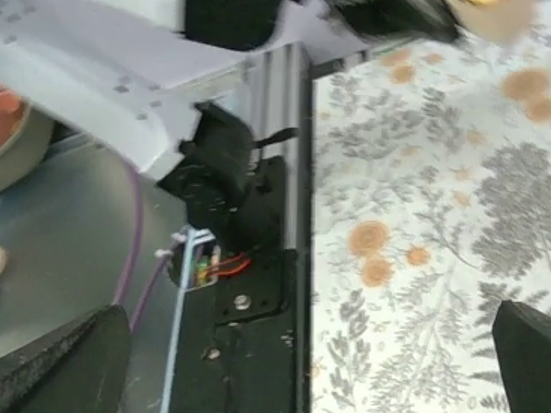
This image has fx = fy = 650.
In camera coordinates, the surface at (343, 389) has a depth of 51.4 cm.
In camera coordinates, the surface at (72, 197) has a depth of 86.9 cm.
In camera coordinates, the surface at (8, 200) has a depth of 94.3 cm.
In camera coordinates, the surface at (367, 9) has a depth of 28.5 cm.
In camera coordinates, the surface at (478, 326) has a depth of 49.4 cm.
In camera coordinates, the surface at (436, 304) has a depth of 52.4 cm.
